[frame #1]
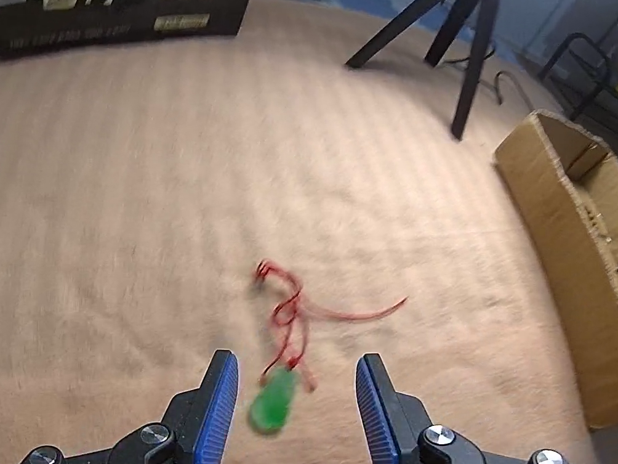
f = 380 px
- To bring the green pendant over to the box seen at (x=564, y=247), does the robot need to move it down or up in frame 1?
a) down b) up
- b) up
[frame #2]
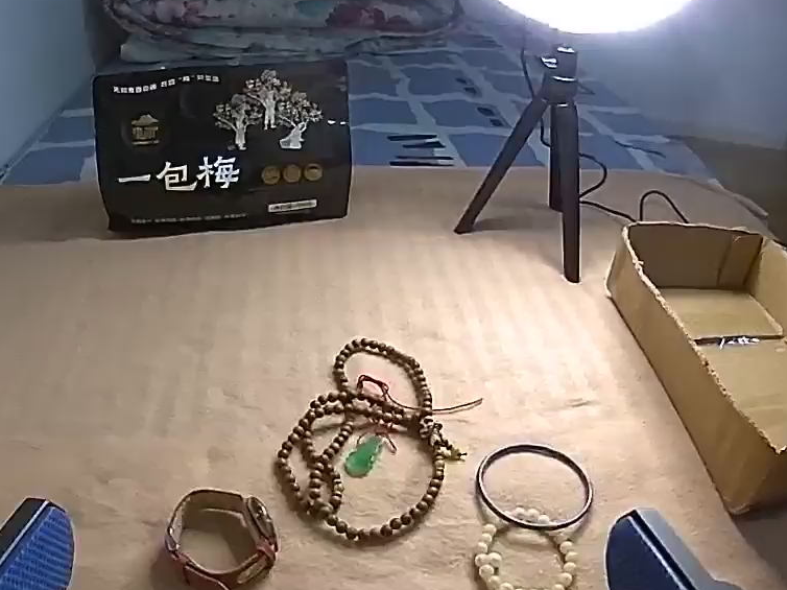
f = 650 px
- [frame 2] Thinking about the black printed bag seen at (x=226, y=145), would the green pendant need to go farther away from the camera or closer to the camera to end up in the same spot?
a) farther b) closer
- a) farther
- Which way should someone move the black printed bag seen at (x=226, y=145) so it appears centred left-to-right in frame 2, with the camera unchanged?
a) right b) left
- a) right
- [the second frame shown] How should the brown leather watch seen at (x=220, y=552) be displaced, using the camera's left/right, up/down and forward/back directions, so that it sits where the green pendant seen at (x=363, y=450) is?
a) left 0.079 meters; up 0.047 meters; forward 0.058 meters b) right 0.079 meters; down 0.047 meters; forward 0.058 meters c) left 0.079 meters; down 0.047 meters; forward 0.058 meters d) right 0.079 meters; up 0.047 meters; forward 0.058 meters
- d) right 0.079 meters; up 0.047 meters; forward 0.058 meters
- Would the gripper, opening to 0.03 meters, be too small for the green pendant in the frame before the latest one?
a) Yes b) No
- b) No
